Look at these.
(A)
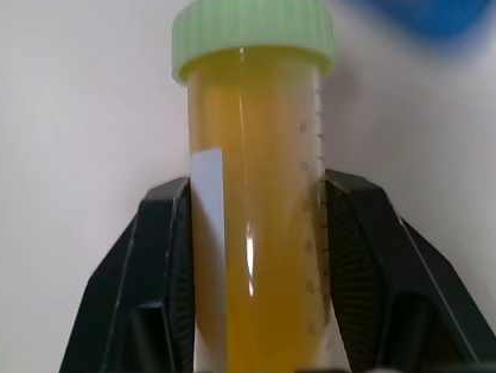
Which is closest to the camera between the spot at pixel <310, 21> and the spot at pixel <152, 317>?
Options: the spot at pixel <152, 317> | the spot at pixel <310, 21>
the spot at pixel <152, 317>
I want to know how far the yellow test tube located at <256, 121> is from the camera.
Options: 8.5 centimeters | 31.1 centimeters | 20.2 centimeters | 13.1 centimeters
8.5 centimeters
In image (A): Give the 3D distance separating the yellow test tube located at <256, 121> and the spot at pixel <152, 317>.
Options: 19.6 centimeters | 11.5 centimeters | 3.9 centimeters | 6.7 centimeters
3.9 centimeters
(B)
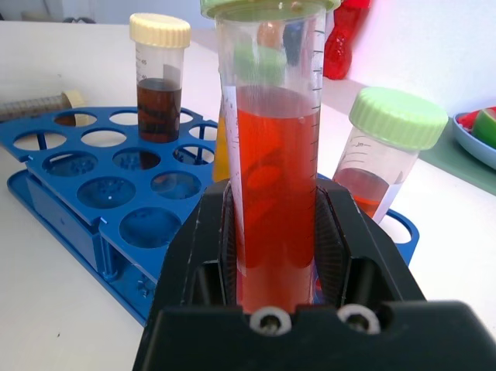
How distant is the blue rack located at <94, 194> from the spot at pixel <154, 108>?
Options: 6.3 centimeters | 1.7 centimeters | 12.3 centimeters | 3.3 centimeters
6.3 centimeters
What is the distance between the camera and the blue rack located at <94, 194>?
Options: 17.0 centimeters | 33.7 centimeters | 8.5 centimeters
17.0 centimeters
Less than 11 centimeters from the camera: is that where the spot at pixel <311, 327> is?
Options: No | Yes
Yes
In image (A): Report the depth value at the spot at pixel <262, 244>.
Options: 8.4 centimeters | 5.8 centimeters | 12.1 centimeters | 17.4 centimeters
8.4 centimeters
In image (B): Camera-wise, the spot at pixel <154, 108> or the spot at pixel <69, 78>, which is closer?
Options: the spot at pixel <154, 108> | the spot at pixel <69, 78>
the spot at pixel <154, 108>
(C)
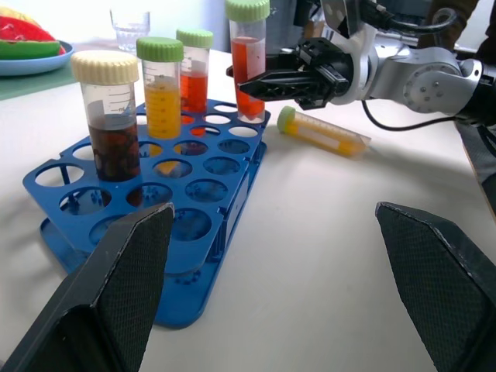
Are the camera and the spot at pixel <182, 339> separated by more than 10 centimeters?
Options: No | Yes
Yes
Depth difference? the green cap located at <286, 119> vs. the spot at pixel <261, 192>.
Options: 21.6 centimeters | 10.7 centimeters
10.7 centimeters
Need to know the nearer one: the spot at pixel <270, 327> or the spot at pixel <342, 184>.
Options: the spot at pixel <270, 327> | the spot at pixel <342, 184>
the spot at pixel <270, 327>
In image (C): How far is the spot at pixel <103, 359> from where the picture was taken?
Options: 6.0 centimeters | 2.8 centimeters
6.0 centimeters
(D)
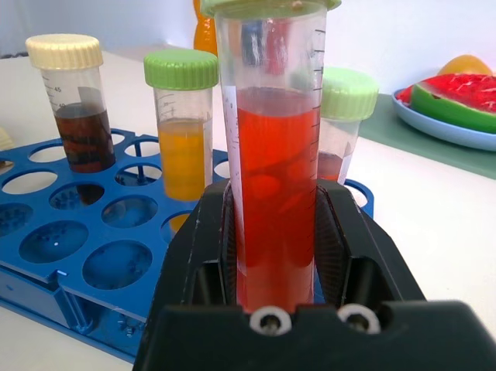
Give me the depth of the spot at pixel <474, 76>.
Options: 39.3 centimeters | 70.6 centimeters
39.3 centimeters
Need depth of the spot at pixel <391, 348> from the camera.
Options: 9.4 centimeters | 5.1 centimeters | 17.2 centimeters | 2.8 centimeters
5.1 centimeters
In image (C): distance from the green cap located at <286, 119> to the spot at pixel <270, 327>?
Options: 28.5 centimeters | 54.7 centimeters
28.5 centimeters
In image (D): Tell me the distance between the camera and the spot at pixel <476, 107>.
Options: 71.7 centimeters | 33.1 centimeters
33.1 centimeters
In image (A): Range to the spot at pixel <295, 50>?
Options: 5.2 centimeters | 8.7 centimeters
8.7 centimeters
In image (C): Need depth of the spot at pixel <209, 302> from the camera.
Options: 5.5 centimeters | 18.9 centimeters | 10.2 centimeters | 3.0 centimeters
18.9 centimeters
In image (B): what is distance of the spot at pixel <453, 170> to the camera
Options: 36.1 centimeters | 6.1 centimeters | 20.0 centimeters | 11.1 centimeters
36.1 centimeters
